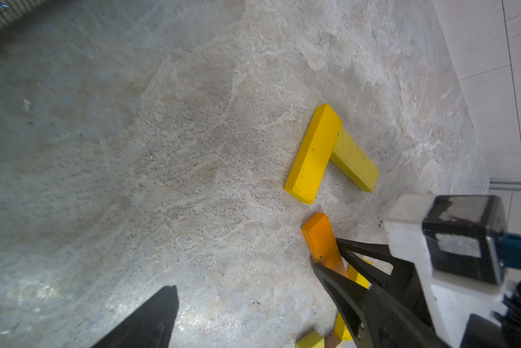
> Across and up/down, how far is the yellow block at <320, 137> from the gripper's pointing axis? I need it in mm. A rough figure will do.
47 mm to the right and 37 mm up
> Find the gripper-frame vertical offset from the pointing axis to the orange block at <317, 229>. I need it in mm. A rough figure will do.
40 mm down
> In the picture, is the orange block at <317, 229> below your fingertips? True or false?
False
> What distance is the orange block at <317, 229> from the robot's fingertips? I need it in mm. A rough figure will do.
108 mm
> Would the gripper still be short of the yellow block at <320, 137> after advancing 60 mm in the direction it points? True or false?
True
